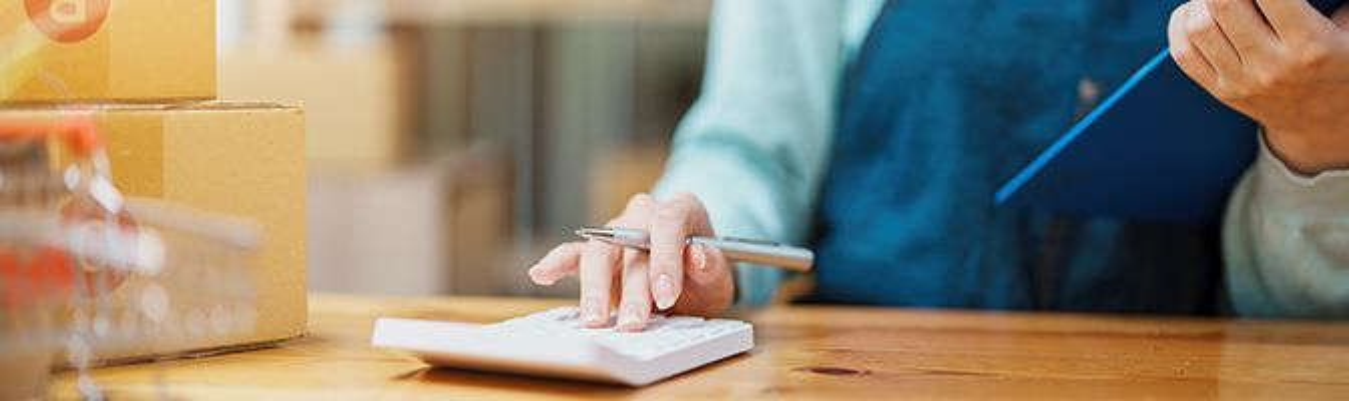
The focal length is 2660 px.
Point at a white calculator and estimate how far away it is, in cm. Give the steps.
Location: (571, 347)
Endpoints: (370, 339), (751, 347)
Apparent size = sqrt((751 - 370)^2 + (347 - 339)^2) = 381 px
Actual size ≈ 18.8 cm
Depth = focal length * actual size / apparent size = 2660 * 18.8 / 381 = 131.3 cm
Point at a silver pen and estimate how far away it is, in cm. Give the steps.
Location: (723, 245)
Endpoints: (577, 231), (814, 259)
Apparent size = sqrt((814 - 577)^2 + (259 - 231)^2) = 239 px
Actual size ≈ 13.9 cm
Depth = focal length * actual size / apparent size = 2660 * 13.9 / 239 = 154.7 cm
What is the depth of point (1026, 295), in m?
1.858
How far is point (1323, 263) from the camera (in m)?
1.665
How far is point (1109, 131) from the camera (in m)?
1.522
